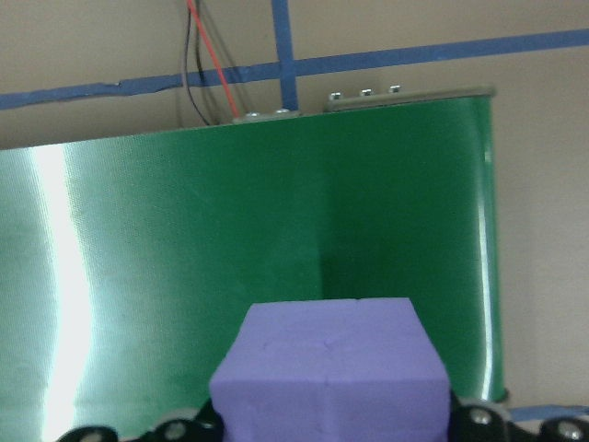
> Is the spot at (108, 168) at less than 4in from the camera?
No
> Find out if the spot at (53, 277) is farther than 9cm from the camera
Yes
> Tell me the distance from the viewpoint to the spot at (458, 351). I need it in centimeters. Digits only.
20.4
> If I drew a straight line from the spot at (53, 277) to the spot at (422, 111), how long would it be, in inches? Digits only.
7.6
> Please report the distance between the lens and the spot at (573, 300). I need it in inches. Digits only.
10.8
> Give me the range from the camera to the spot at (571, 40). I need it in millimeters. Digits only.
257
